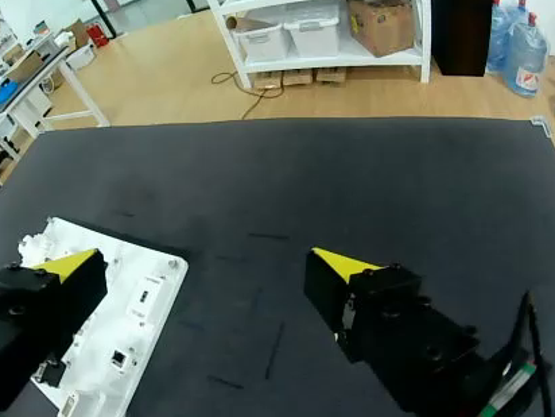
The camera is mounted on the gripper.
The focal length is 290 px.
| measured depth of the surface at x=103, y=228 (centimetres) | 36.3 |
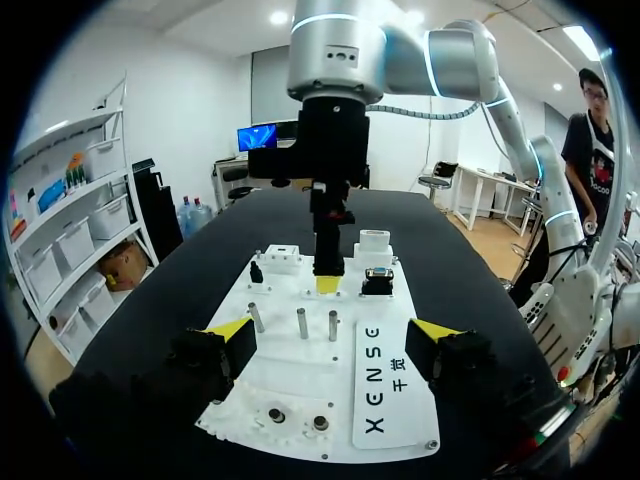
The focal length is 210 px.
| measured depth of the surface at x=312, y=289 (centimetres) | 28.4 |
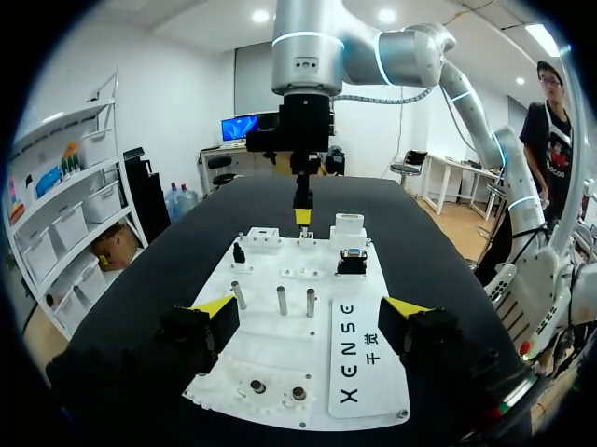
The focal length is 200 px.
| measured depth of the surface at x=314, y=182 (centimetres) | 72.8 |
